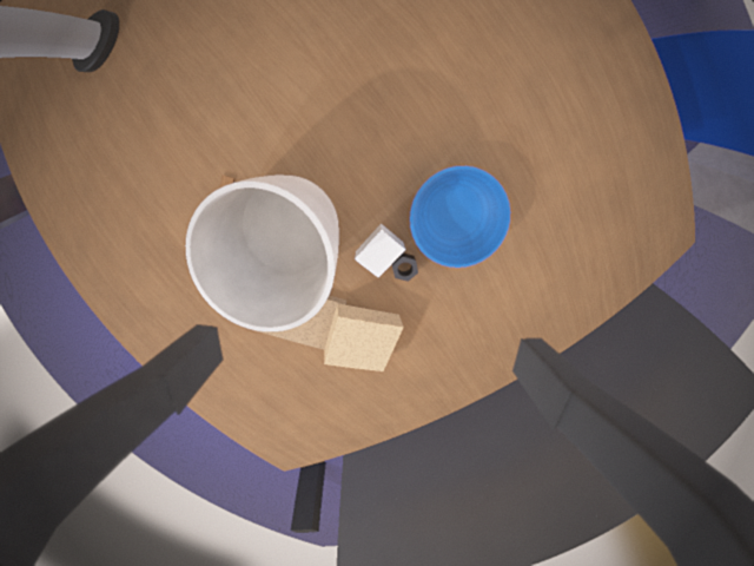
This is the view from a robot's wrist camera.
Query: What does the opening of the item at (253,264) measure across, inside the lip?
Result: 11.7 centimetres
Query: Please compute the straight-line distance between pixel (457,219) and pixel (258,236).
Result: 21.2 centimetres
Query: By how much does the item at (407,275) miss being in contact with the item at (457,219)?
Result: 1.9 centimetres
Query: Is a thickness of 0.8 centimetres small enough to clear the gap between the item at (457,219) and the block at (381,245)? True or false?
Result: True
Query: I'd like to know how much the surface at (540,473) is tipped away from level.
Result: 90 deg
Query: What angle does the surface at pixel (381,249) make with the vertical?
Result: 90 deg
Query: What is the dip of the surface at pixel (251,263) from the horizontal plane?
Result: 83 deg
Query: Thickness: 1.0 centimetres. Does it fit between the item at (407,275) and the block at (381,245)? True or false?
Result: False
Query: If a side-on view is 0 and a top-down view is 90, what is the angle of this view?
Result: 63 deg
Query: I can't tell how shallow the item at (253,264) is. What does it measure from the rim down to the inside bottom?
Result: 9.5 centimetres
